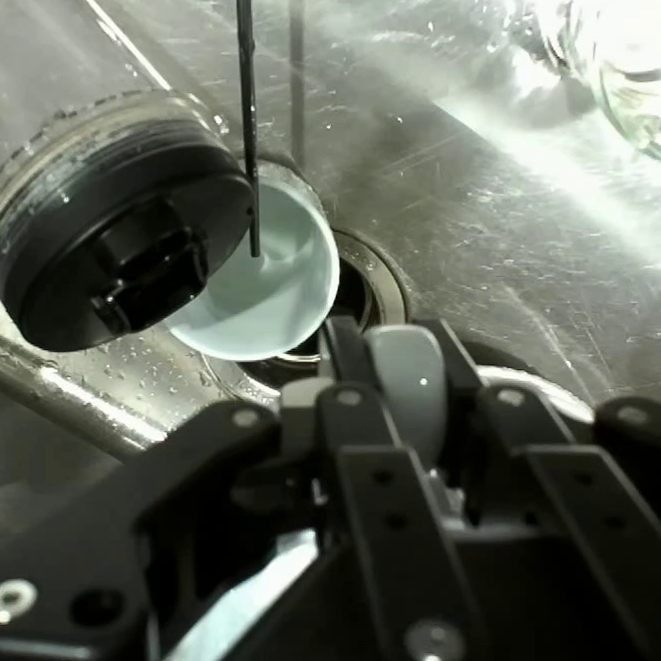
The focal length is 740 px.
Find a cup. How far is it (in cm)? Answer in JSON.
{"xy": [260, 308], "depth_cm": 37.1}
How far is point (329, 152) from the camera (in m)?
0.373
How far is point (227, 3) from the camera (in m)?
0.352
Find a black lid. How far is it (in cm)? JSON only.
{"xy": [104, 258], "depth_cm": 22.3}
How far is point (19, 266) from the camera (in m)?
0.228
